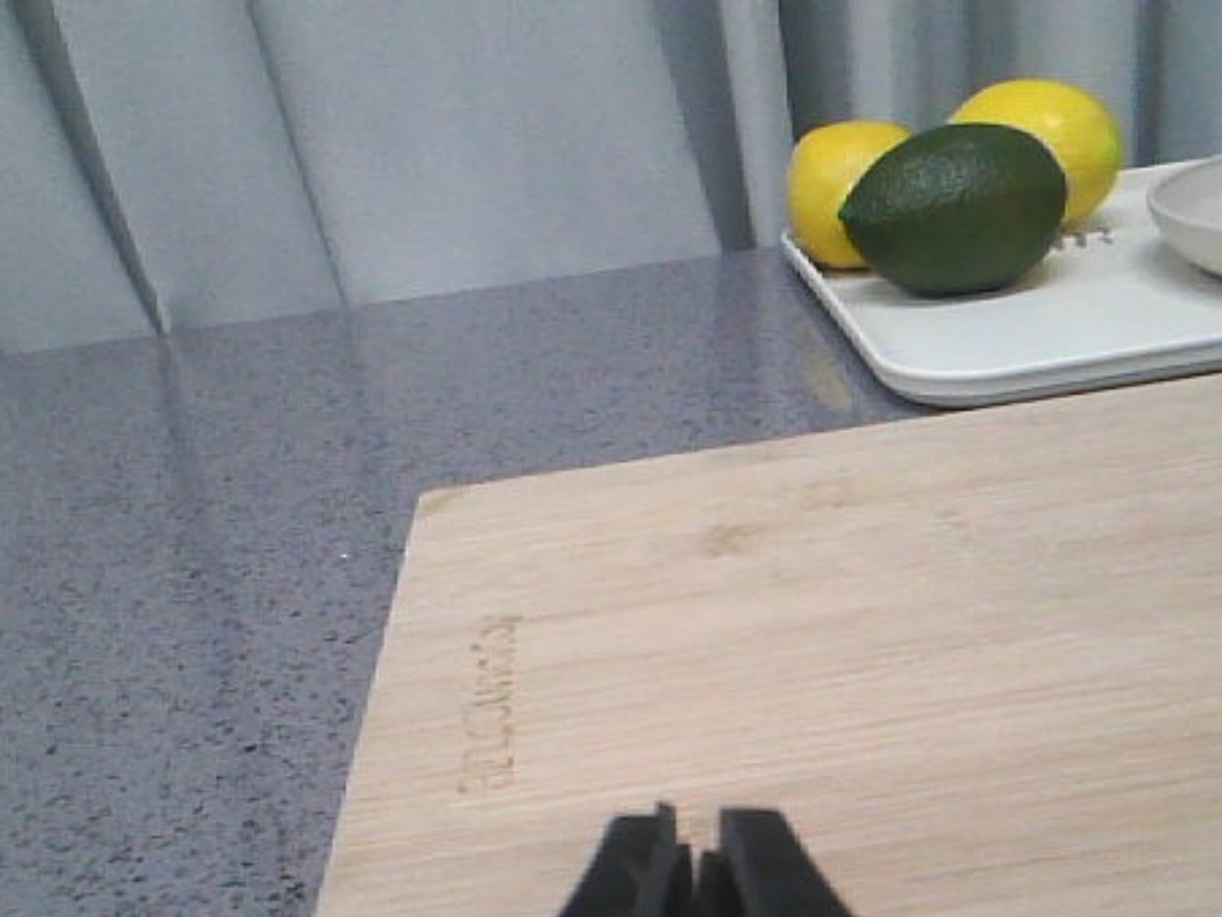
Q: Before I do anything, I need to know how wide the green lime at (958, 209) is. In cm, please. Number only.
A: 8.4
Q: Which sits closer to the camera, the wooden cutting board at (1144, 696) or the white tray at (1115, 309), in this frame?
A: wooden cutting board
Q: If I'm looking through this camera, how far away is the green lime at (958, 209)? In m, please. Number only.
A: 0.496
